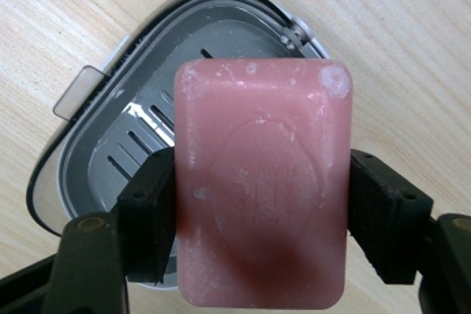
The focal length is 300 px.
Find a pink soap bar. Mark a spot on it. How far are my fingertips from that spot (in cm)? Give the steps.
Where the fingertips would meet: pixel (256, 167), depth ~ 11.2 cm
Pink soap bar: pixel (264, 108), depth ~ 7.9 cm
Ahead = object depth - fingertip depth = 7.9 - 11.2 = -3.3 cm
Right of the fingertips ~ -0.1 cm
Down from the fingertips ~ -1.8 cm
Total distance = sqrt(ahead**2 + right**2 + down**2) = sqrt((-3.3)**2 + (-0.1)**2 + (-1.8)**2) = 3.8 cm
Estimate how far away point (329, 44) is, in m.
0.15
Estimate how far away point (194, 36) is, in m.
0.15
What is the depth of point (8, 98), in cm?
16.1
